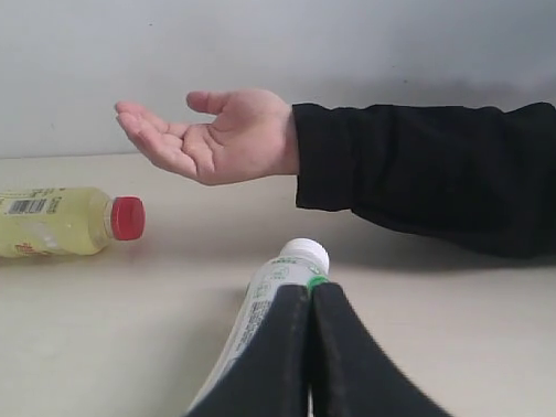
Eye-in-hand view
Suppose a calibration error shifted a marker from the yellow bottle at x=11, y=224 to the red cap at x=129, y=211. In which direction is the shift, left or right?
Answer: right
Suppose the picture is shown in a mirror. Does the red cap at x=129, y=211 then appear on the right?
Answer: yes
